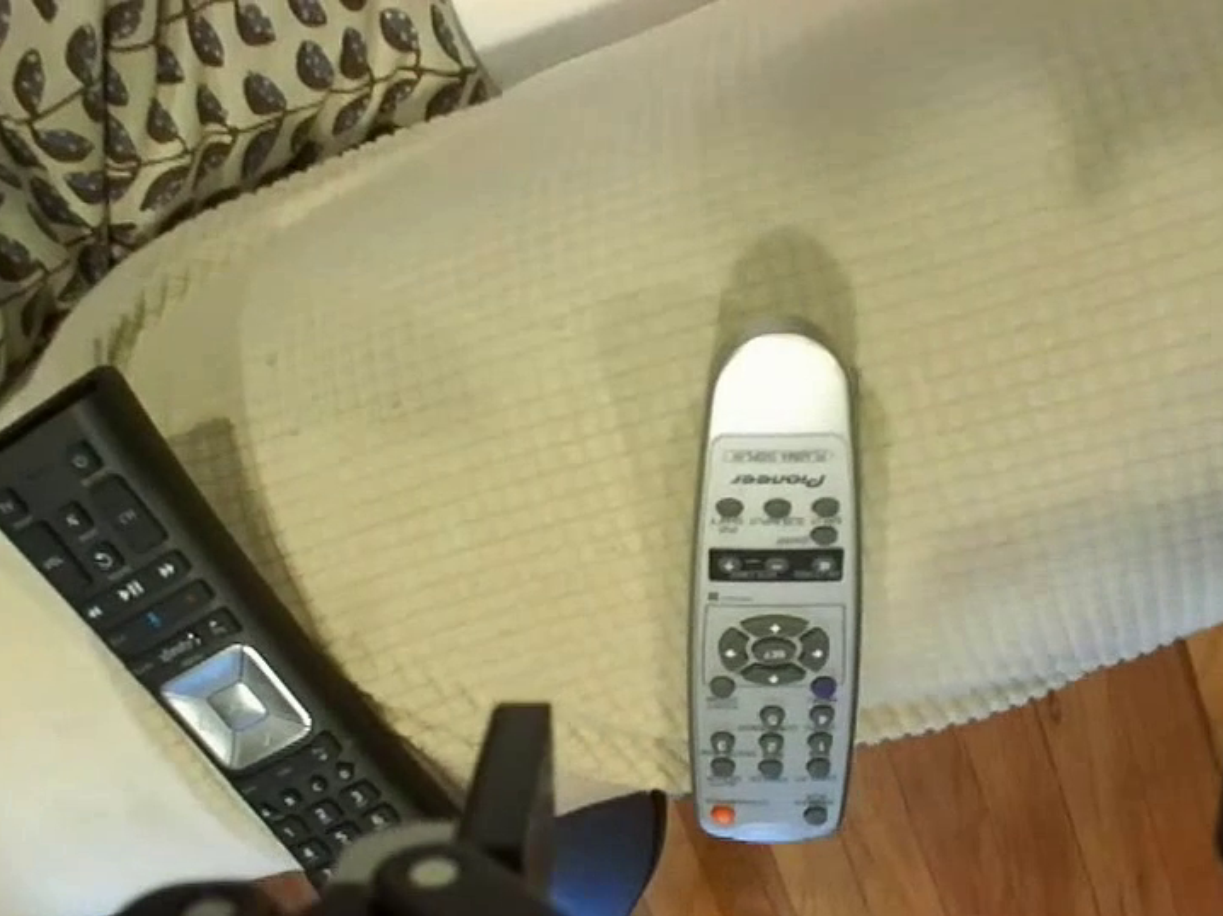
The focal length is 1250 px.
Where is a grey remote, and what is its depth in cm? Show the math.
Pixel: (775, 588)
Opposite edges: (694, 589), (859, 589)
Apparent span = 859 - 694 = 165 px
Actual span ~ 4.4 cm
Depth = focal length * actual span / apparent span = 1250 * 4.4 / 165 = 33.3 cm
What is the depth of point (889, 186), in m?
0.327
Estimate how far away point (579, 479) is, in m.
0.345
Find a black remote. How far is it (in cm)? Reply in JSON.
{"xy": [203, 624], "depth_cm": 33.8}
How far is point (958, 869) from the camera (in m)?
1.071
